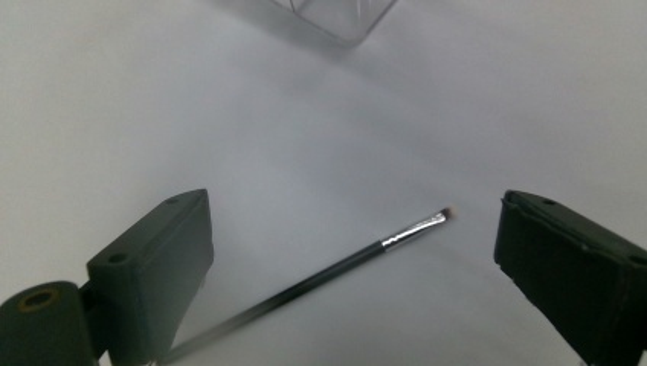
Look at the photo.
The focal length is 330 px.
Query: Find the distance between the spot at [106, 346] and the camera. I need it in metres.
Result: 0.064m
Query: Locate a thin black makeup brush and estimate the distance from the camera (metres). (Use "NOT_FOUND" if it's out of view.)
Result: [356, 261], 0.149m
Query: How far back from the lens is the spot at [458, 349], in metres?
Result: 0.134m
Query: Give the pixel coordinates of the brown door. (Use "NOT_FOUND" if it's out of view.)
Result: NOT_FOUND
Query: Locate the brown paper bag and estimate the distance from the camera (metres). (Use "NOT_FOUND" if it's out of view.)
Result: NOT_FOUND
